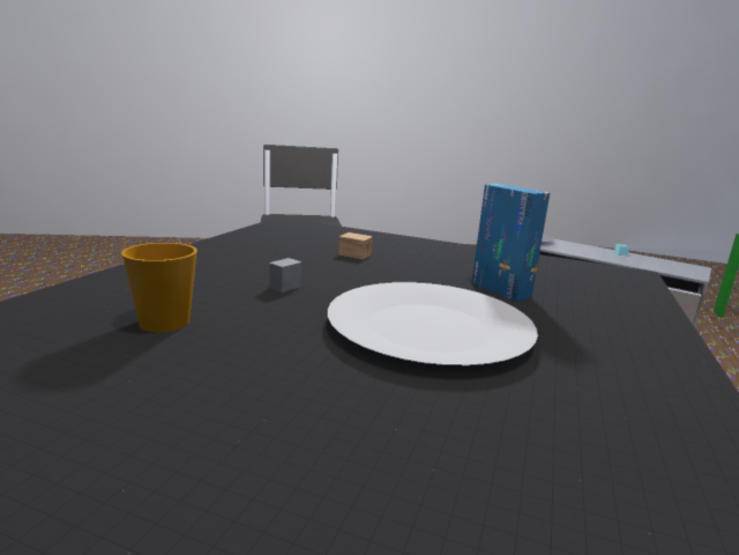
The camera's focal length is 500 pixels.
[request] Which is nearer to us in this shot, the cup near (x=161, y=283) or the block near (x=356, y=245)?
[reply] the cup
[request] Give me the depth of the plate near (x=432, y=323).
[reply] approximately 65.5 centimeters
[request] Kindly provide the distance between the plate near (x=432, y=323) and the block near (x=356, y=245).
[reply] approximately 32.6 centimeters
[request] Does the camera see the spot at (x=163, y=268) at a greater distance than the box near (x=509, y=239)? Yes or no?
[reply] no
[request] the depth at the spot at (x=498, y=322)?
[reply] approximately 66.0 centimeters
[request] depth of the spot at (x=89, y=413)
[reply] approximately 42.6 centimeters
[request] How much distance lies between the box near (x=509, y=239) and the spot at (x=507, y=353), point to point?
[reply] approximately 25.9 centimeters
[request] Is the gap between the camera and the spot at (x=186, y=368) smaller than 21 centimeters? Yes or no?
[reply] no
